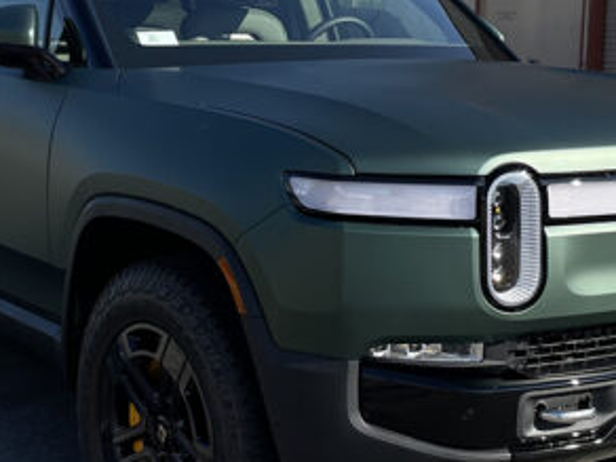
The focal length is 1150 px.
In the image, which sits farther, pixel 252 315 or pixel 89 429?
pixel 89 429

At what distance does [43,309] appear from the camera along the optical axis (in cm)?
344

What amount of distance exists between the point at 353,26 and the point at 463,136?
4.79 feet

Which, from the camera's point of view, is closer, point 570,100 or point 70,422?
point 570,100

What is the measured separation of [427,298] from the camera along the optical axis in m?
2.37

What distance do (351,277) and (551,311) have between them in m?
0.44

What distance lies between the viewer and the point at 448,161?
7.85ft

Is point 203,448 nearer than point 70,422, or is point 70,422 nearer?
point 203,448

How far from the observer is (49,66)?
11.0ft

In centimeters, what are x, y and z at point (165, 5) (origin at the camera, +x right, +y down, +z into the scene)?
(-44, -69, 350)

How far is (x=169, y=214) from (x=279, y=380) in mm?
543

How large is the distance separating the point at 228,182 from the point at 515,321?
28.2 inches

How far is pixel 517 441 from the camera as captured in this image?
2.43 meters

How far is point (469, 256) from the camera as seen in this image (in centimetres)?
237

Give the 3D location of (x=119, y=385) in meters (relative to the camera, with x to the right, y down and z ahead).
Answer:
(-0.49, 0.40, 3.02)

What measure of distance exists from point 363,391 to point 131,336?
80 cm

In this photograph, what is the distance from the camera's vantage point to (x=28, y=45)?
328 centimetres

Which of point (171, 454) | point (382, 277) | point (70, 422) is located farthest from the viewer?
point (70, 422)

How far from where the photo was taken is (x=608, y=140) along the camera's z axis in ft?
8.42

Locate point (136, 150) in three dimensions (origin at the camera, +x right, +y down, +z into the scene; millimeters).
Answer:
(-439, -205, 2939)

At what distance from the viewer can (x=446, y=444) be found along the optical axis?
242cm

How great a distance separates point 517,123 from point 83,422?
145 cm

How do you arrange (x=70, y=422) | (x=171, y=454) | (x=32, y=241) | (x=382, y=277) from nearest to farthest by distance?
(x=382, y=277), (x=171, y=454), (x=32, y=241), (x=70, y=422)
